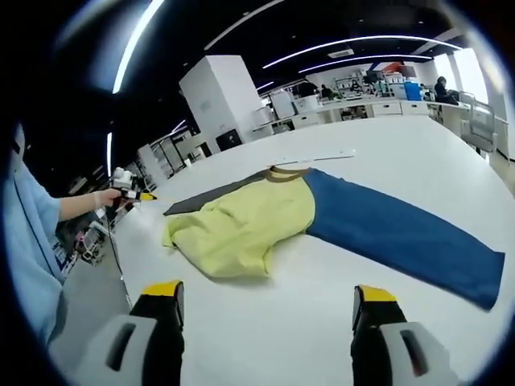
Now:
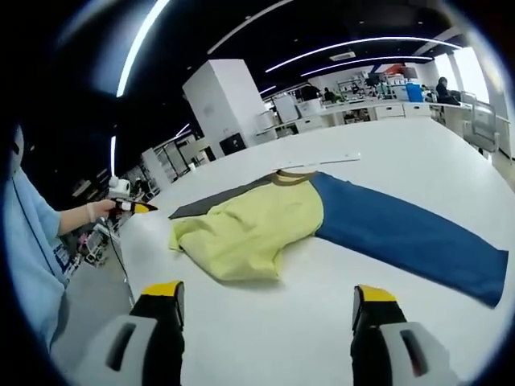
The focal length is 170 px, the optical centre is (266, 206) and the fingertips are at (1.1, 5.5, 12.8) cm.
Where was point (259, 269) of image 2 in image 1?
[249, 267]
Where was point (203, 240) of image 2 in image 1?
[196, 236]
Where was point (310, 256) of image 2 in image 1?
[300, 253]
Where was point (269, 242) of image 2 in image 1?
[260, 239]
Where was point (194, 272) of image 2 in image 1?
[188, 269]
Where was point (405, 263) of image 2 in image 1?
[398, 263]
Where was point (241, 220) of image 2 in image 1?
[234, 217]
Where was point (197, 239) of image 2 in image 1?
[190, 235]
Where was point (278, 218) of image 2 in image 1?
[270, 215]
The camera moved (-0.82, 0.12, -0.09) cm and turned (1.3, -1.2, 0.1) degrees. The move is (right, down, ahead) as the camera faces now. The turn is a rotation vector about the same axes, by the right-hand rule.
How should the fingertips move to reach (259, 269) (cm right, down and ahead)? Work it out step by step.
Same point in image 1: (249, 267)
Lens distortion: small
With the camera's turn undone = (249, 267) rotated by (-1.3, 1.2, -0.1) degrees = (253, 271)
Parallax in x = 253 - 259 = -6 px, too small to triangulate
Depth by eye ≈ 19.2 cm
Right of the camera ≈ -0.8 cm
Down from the camera ≈ 7.5 cm
From the fingertips = (right, down, depth) - fingertips = (-0.8, 7.5, 19.2) - (1.1, 5.5, 12.8) = (-1.9, 2.0, 6.4) cm
Would closing now pinch that exact spot? no
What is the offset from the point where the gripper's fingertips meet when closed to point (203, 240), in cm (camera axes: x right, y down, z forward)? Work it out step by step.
Same point in image 1: (196, 236)
Lens distortion: small
With the camera's turn undone = (196, 236) rotated by (-1.3, 1.2, -0.1) degrees = (200, 240)
Parallax in x = 200 - 203 = -3 px, too small to triangulate
Depth by eye ≈ 32.0 cm
Right of the camera ≈ -12.4 cm
Down from the camera ≈ 6.6 cm
From the fingertips = (right, down, depth) - fingertips = (-12.4, 6.6, 32.0) - (1.1, 5.5, 12.8) = (-13.5, 1.1, 19.2) cm
Would closing now pinch that exact spot? no
